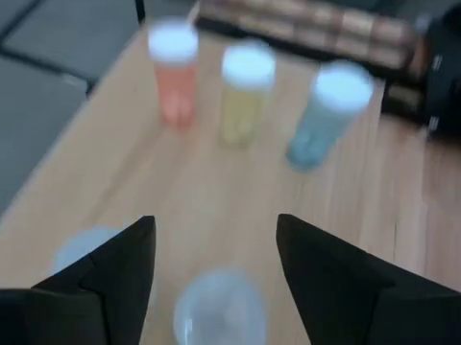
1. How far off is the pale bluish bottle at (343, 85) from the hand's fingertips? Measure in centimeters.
roughly 9.4 centimeters
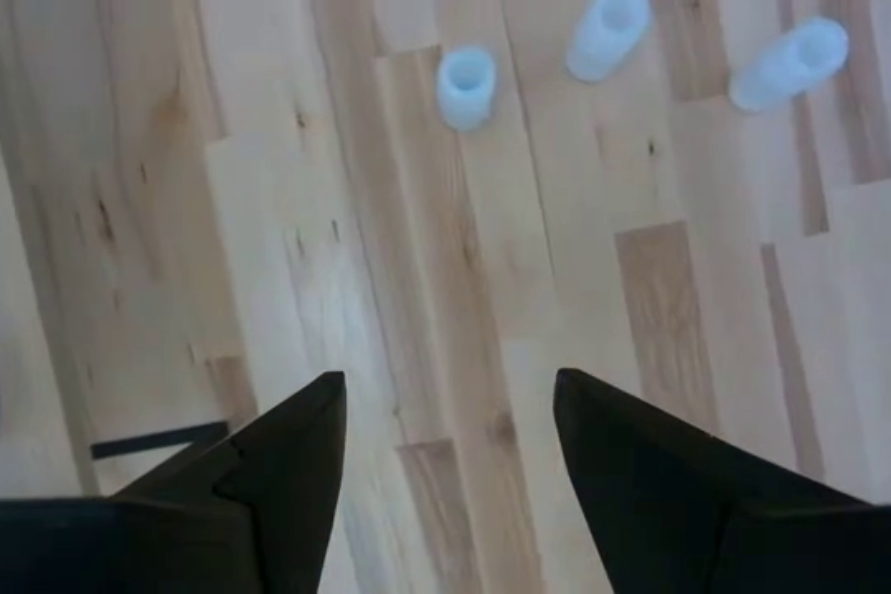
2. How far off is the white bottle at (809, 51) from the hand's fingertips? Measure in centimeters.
roughly 31.0 centimeters
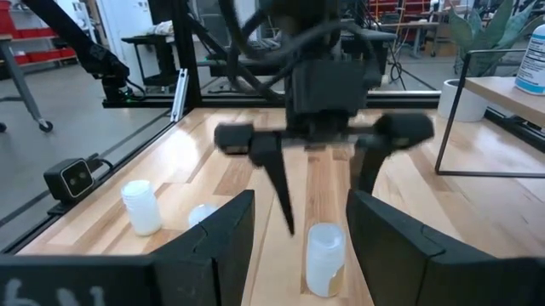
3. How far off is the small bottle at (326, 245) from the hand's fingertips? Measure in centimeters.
roughly 12.8 centimeters
